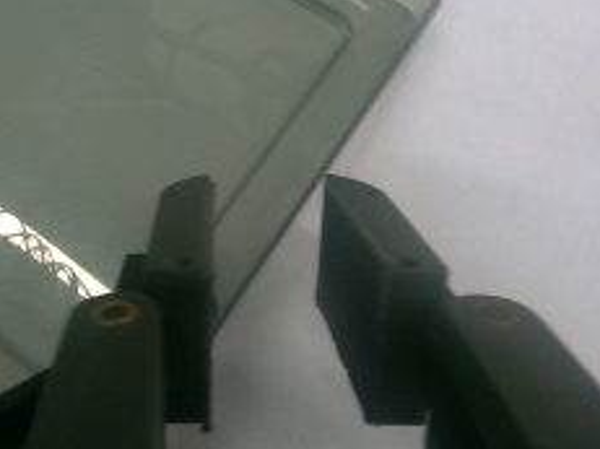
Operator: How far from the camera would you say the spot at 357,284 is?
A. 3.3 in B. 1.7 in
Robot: A
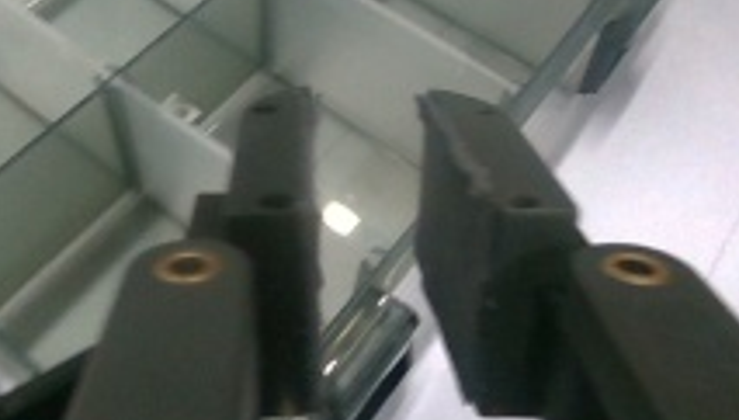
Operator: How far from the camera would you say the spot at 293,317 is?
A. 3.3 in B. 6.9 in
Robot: A
